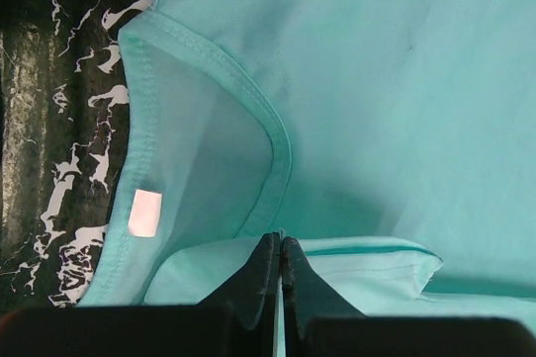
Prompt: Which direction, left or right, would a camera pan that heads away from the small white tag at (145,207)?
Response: right

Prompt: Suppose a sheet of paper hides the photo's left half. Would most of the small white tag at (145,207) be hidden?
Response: yes

